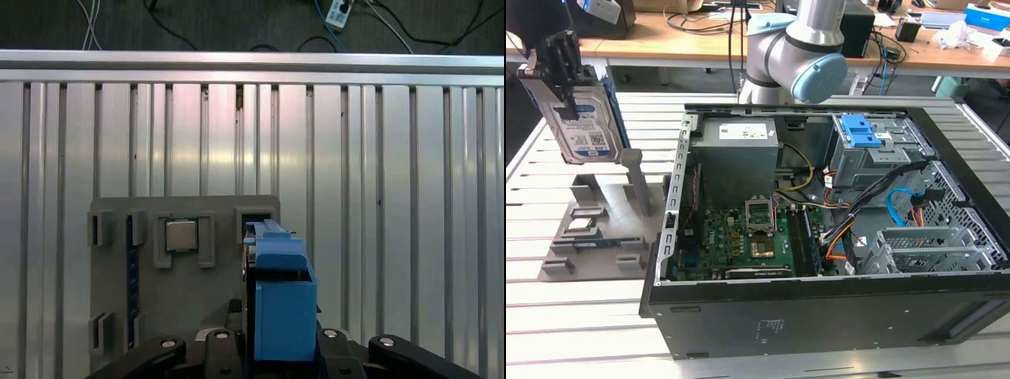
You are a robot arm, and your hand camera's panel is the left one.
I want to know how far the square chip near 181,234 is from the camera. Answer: Looks like 331 millimeters.
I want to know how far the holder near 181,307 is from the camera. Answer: Looks like 338 millimeters.
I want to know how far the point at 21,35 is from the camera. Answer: Looks like 1197 millimeters.
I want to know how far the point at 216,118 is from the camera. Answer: Looks like 353 millimeters.
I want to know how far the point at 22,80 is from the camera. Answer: Looks like 349 millimeters.
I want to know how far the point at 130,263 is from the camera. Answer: Looks like 322 millimeters.
